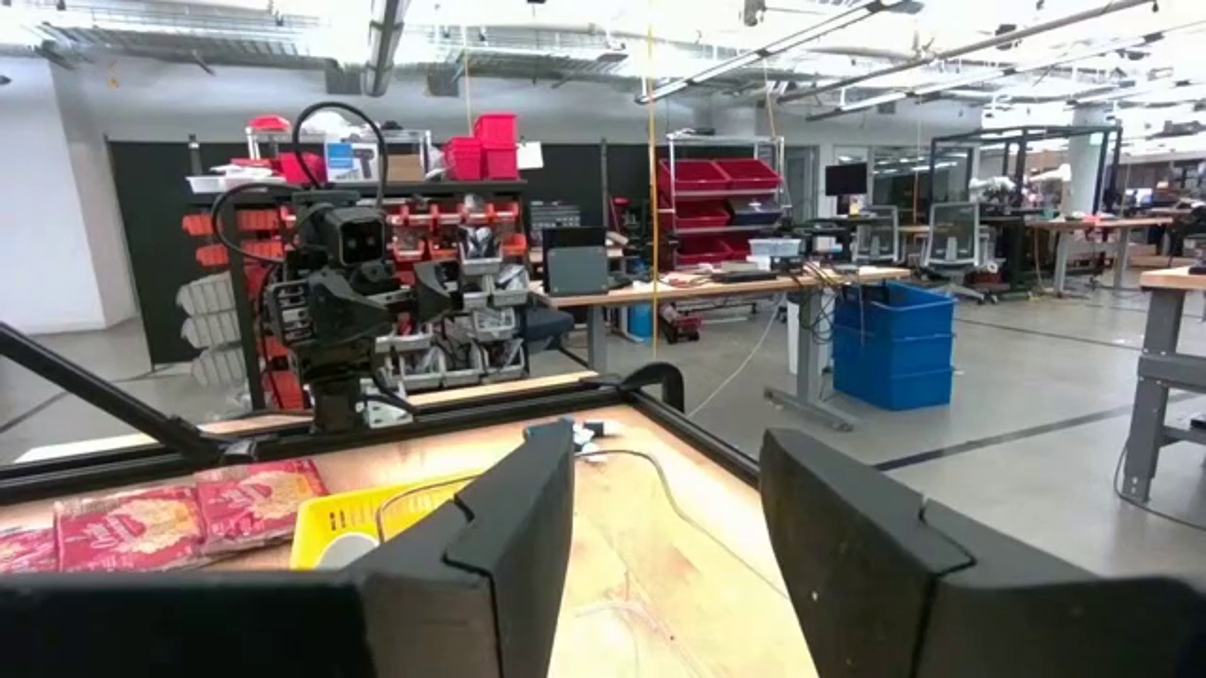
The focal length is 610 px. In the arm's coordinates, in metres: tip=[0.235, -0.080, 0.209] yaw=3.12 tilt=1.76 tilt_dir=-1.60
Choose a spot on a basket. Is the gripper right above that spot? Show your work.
Basket: at (336, 515)
Going straight down, the gripper lands: below the picture
Gap right in the picture ≈ -0.216 m
Gap up in the picture ≈ 0.309 m
Picture right, in the arm's axes = (cos(yaw), sin(yaw)) = (cos(3.12), sin(3.12)) = (-1.000, 0.022)
Picture up, in the arm's axes = (-sin(yaw), cos(yaw)) = (-0.022, -1.000)
Move = gap right × picture right + gap up × picture up = -0.216 × (-1.000, 0.022) + 0.309 × (-0.022, -1.000) = (0.209, -0.314) m
Target = tip + move = (0.235, -0.080) + (0.209, -0.314) = (0.444, -0.394) m
Length of the move = √(0.209² + (-0.314)²) = 0.377 m
Lined up (within 0.02 m)? 0.377 ≥ 0.02, so no
